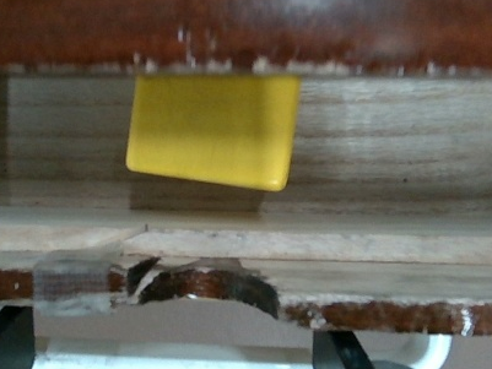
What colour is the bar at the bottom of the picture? White
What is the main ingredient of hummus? Chickpeas
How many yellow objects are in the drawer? There is one yellow object in the drawer.
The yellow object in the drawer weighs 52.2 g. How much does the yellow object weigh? 52.2 g
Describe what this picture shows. An open wooden drawer with chipped, worn edges holds a smooth yellow block, and a pale bar runs along below the drawer front.
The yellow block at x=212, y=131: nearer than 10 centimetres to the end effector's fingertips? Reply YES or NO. YES
